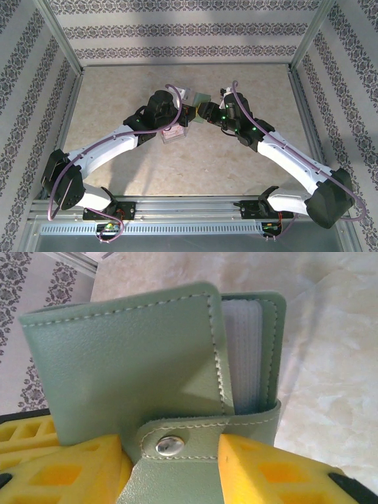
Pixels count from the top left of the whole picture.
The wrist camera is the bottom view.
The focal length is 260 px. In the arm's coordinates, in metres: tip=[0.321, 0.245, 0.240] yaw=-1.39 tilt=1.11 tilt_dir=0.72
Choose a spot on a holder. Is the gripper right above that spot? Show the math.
Holder: pixel (129, 360)
Going straight down, the gripper lands at: (170, 446)
Gap right in the image ≈ 0.012 m (measured parallel to the ground, though from here the point appears left of the landing spot)
Gap up in the image ≈ 0.023 m
Image right, in the arm's axes = (cos(yaw), sin(yaw)) = (cos(-1.39), sin(-1.39)) = (0.180, -0.984)
Image up, in the arm's axes = (-sin(yaw), cos(yaw)) = (0.984, 0.180)
Move = gap right × image right + gap up × image up = 0.012 × (0.180, -0.984) + 0.023 × (0.984, 0.180) = (0.025, -0.008) m
New position = tip + move = (0.321, 0.245) + (0.025, -0.008) = (0.346, 0.237) m
Distance to move = √(0.025² + (-0.008)²) = 0.026 m
Lined up (within 0.02 m)? 0.026 ≥ 0.02, so no
